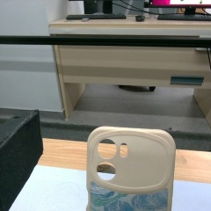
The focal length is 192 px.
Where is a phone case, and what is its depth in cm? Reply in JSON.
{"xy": [131, 169], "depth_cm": 17.6}
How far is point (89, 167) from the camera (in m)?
0.18
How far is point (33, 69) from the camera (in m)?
1.41
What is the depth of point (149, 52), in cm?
124.3
